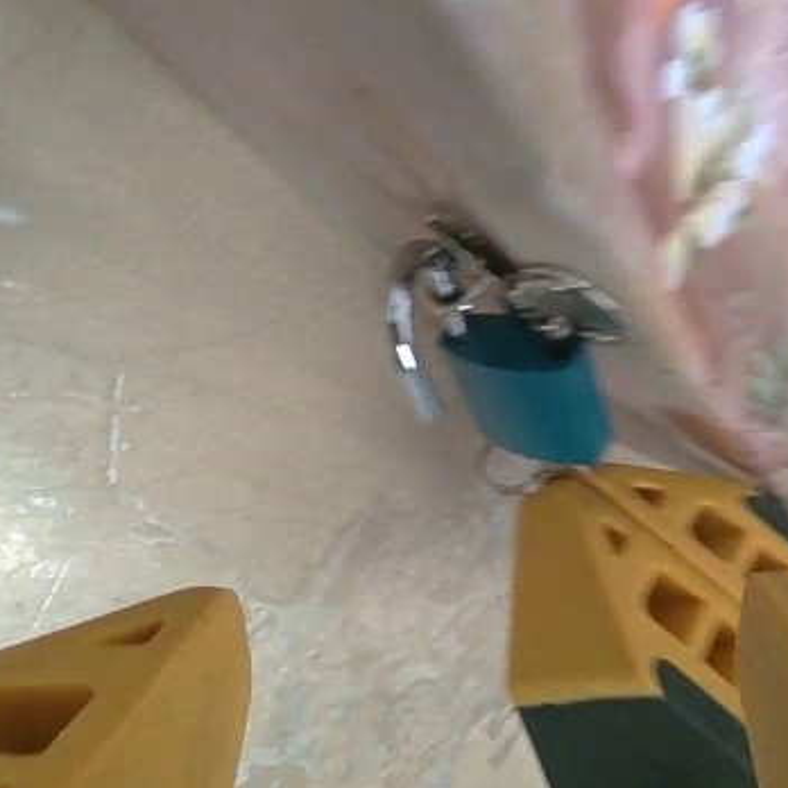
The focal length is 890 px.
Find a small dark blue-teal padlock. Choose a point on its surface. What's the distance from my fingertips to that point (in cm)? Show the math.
Where the fingertips would meet: at (485, 622), depth ≈ 9.4 cm
Small dark blue-teal padlock: at (528, 383), depth ≈ 13.7 cm
Forward = object depth - fingertip depth = 13.7 - 9.4 = 4.3 cm
Right of the fingertips ≈ 0.7 cm
Down from the fingertips ≈ -2.1 cm
Total distance = √(forward² + right² + down²) = √(4.3² + 0.7² + (-2.1)²) = 4.8 cm
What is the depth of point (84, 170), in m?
0.145
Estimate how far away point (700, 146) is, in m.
0.120
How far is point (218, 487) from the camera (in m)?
0.183
